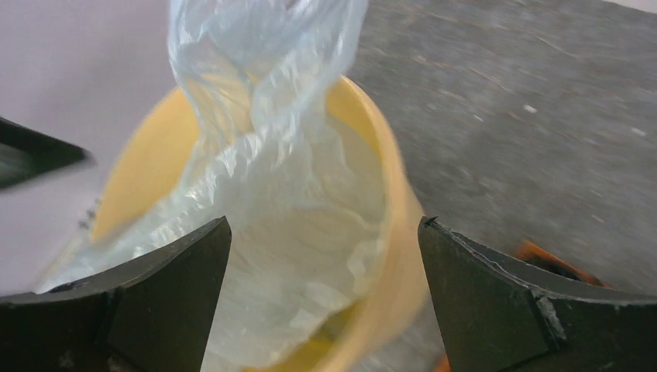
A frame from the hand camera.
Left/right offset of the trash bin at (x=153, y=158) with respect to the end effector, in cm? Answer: Left 14.9 centimetres.
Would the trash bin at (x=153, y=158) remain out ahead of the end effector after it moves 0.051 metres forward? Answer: Yes.
